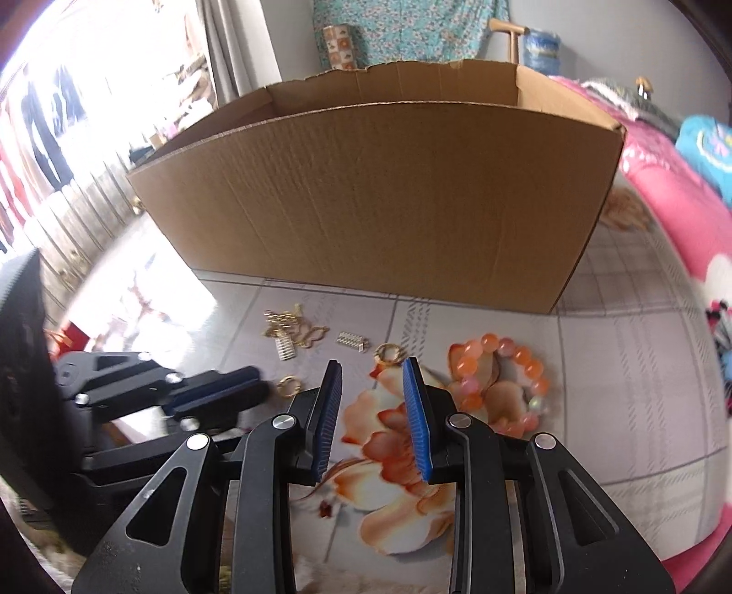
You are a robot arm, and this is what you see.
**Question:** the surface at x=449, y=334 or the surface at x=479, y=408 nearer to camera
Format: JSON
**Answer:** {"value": "surface at x=479, y=408"}

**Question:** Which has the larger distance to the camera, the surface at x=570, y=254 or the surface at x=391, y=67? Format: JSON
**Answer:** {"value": "surface at x=391, y=67"}

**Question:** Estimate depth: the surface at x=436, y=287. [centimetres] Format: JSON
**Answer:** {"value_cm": 15.5}

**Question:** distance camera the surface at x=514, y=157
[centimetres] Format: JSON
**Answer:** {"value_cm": 8.0}

